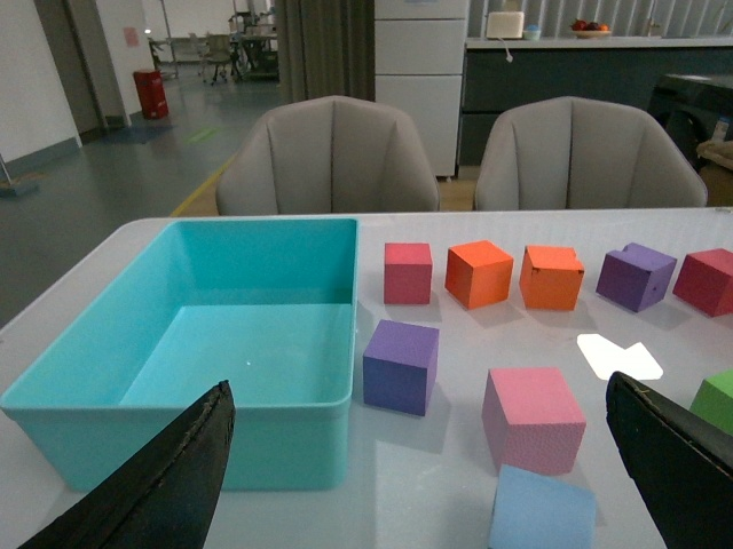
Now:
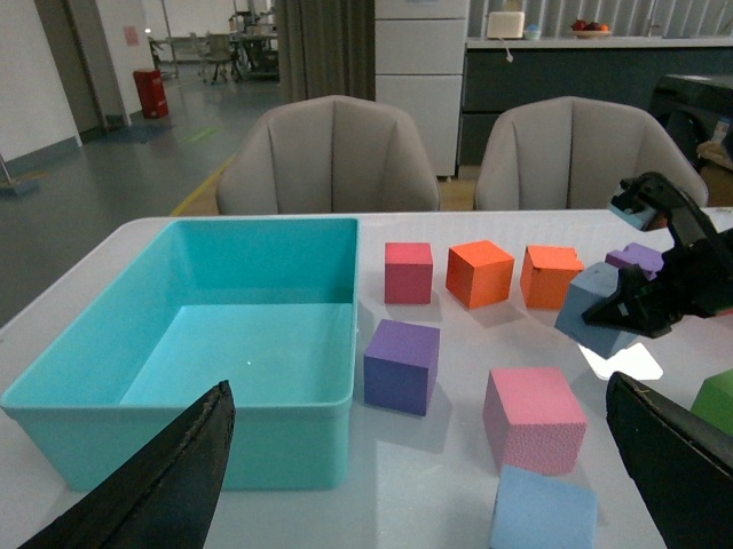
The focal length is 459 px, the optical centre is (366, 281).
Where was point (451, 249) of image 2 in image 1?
[451, 250]
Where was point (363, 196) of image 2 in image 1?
[363, 196]
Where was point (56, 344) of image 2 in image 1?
[56, 345]
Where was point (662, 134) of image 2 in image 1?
[661, 134]
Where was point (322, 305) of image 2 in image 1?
[321, 306]
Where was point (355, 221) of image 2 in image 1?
[355, 221]
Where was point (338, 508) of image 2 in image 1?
[337, 508]
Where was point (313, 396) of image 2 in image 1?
[312, 396]
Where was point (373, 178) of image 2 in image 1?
[373, 179]
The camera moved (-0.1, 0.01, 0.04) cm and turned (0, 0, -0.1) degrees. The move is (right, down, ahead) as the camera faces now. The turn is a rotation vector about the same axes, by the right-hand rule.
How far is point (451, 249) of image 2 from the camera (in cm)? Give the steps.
Same point in image 1: (451, 250)
Lens distortion: small
Without the rotation = (451, 250) rotated by (0, 0, 0.1) degrees = (451, 250)
Shift in y = 250 - 249 = 1 px, too small to triangulate
Depth ≈ 57.6 cm
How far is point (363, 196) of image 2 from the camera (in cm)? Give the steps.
Same point in image 1: (363, 196)
Lens distortion: small
Without the rotation = (363, 196) rotated by (0, 0, 0.1) degrees = (363, 196)
Shift in x = 363 - 363 = 0 px, too small to triangulate
Depth ≈ 103.9 cm
